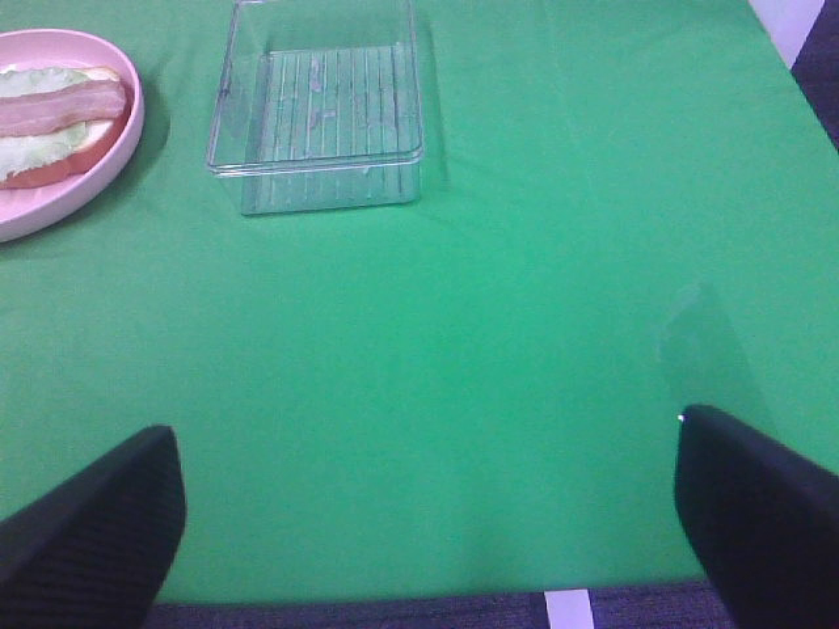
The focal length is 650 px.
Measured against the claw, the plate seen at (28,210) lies left.
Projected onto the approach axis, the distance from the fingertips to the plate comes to 30.0 cm.
